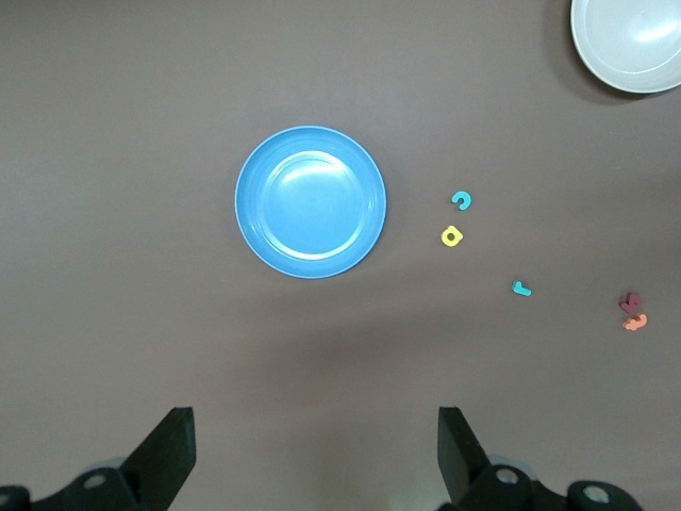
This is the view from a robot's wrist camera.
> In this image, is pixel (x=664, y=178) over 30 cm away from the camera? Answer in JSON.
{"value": true}
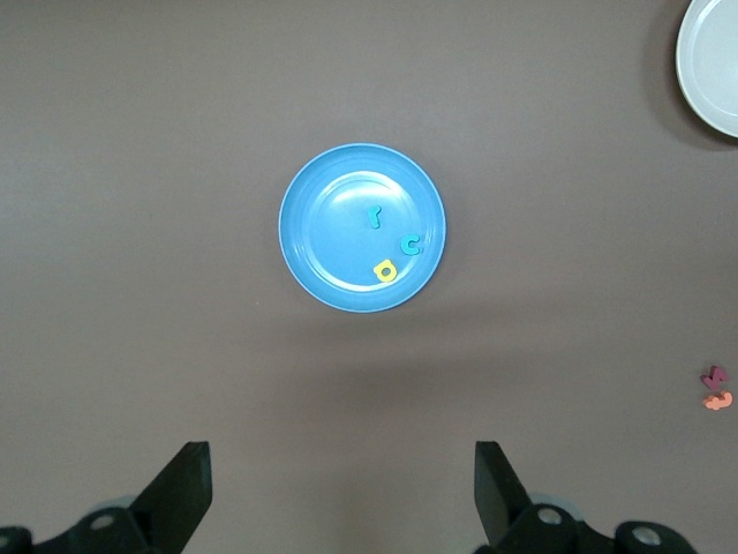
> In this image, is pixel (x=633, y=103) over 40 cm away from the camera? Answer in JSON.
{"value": true}
